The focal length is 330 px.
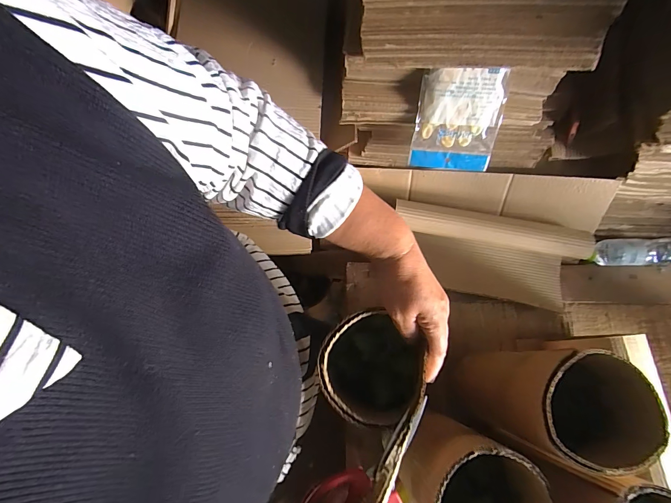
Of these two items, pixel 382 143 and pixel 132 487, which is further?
pixel 382 143

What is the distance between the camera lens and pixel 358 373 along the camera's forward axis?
1.301 ft

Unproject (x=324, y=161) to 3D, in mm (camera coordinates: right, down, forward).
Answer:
(-10, -87, 322)

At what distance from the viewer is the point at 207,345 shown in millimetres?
178

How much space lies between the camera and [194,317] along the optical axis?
17.6cm

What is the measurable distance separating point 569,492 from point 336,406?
0.259 m

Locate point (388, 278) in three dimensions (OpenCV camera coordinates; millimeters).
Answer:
(53, 27, 335)

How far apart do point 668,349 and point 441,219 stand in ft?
1.732

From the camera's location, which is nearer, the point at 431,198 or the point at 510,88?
the point at 510,88

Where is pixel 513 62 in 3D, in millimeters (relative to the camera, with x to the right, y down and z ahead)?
(256, -273, 482)

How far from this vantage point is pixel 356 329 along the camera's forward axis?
1.314 ft

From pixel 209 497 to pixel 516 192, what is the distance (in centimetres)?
68.7

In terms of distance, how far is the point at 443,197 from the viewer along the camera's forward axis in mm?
695

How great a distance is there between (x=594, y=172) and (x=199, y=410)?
2.436ft

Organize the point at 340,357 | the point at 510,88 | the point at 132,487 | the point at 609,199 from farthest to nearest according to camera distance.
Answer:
1. the point at 609,199
2. the point at 510,88
3. the point at 340,357
4. the point at 132,487

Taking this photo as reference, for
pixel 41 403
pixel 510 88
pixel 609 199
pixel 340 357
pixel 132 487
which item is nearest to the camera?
pixel 41 403

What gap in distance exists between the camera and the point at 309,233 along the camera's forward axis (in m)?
0.345

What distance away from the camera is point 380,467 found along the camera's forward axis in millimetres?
329

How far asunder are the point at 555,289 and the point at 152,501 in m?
0.776

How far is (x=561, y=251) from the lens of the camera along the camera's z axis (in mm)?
633

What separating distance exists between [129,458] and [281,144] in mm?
250

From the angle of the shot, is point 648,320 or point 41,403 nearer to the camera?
point 41,403

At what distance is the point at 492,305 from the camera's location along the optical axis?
701mm
